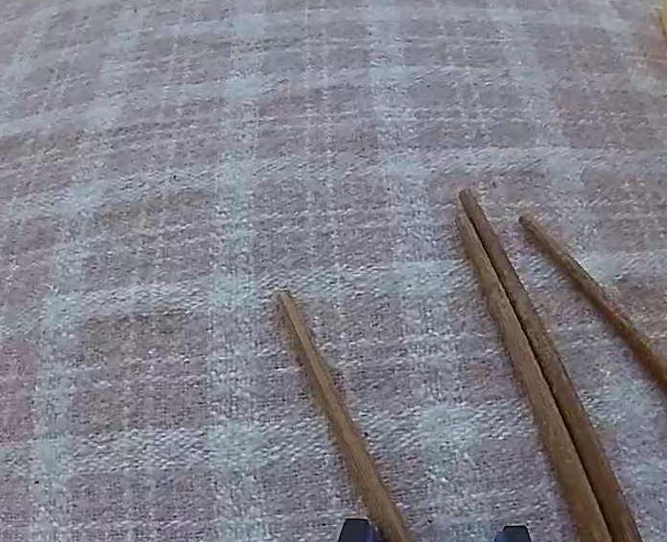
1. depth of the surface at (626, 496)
12.0 centimetres
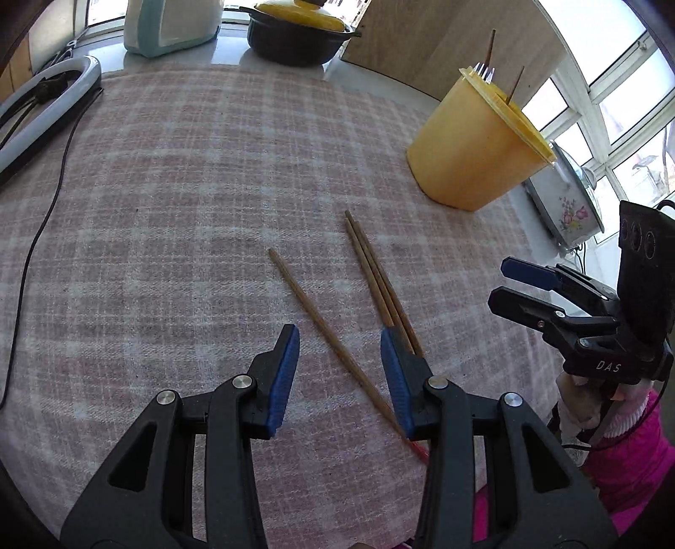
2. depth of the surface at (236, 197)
18.1 centimetres
